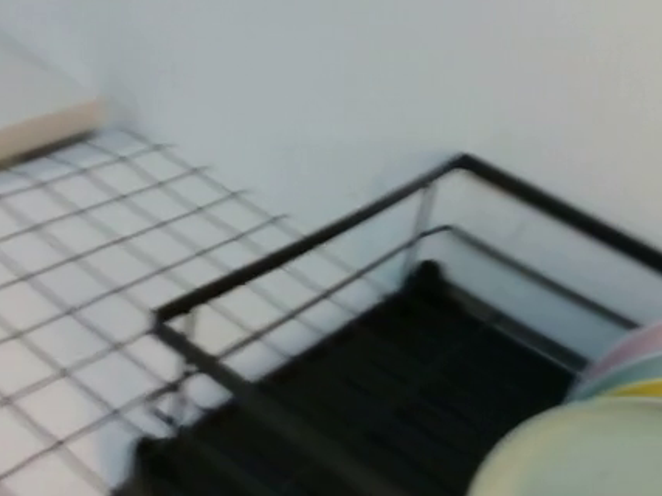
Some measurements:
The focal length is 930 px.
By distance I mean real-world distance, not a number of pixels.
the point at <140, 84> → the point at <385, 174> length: 0.27 metres
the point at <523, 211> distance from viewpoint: 0.68 metres
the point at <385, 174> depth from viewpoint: 0.73 metres
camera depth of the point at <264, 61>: 0.76 metres
